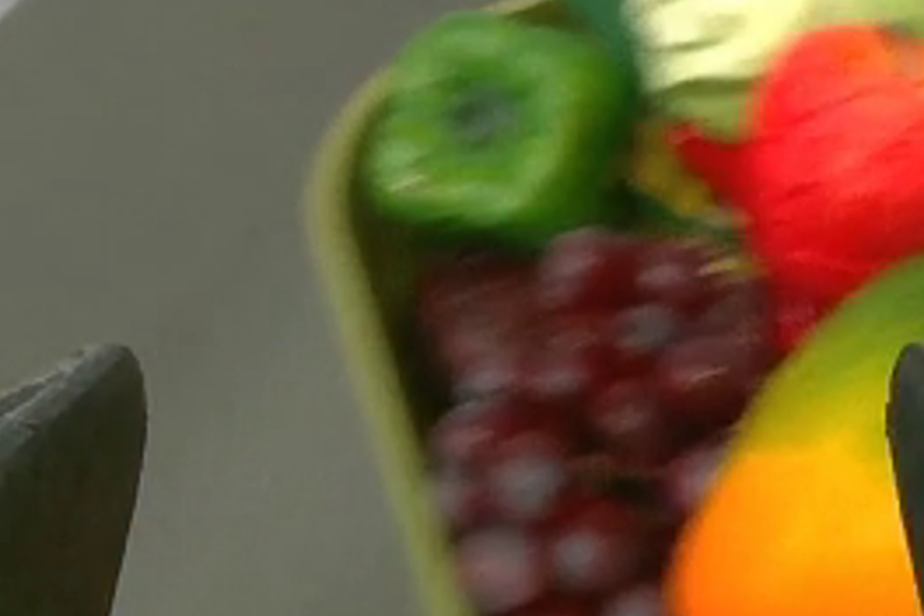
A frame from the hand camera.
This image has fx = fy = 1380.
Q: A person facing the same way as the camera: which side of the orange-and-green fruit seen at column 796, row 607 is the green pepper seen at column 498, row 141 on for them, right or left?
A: left
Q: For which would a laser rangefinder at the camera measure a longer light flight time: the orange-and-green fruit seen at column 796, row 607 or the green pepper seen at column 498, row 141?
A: the green pepper
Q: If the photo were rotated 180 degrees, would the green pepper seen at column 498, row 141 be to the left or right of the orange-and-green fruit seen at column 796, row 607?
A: right
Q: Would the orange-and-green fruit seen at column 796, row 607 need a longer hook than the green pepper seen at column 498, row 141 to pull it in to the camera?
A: no
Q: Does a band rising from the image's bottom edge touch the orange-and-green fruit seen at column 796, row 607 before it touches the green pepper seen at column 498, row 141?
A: yes
